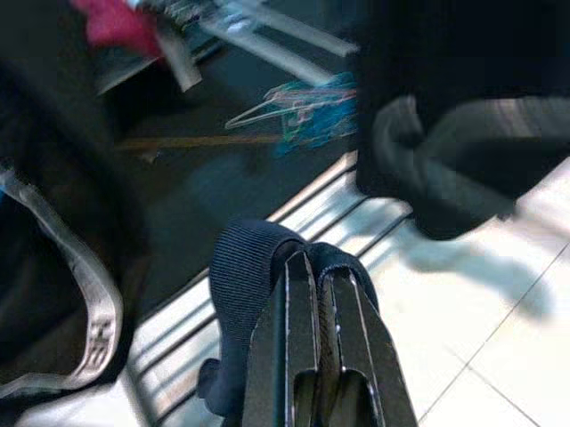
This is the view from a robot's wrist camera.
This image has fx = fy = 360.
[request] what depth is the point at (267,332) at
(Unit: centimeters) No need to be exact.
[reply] 7 cm
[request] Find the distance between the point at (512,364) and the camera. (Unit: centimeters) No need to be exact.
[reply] 78 cm
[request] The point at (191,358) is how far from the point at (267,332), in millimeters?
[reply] 907 mm
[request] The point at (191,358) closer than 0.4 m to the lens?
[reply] Nope
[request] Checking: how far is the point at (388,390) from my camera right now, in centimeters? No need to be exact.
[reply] 6 cm
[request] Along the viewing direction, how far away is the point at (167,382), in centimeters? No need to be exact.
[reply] 86 cm
